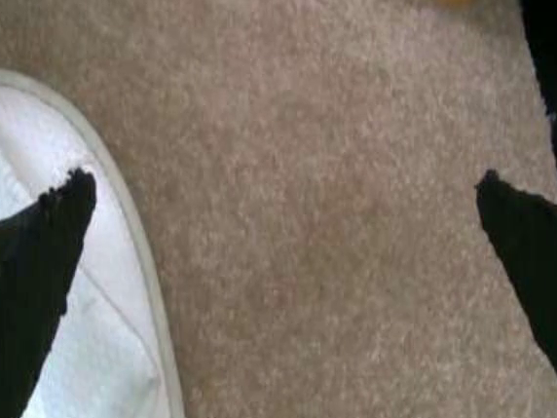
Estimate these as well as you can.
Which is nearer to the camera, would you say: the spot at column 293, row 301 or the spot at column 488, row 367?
The spot at column 293, row 301.
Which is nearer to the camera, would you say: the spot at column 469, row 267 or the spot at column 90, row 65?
The spot at column 90, row 65.
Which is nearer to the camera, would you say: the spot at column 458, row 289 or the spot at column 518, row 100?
The spot at column 458, row 289.
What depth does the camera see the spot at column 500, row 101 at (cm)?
Roughly 40.2 centimetres.
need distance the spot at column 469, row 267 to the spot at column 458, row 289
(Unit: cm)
Roughly 1.9 centimetres.
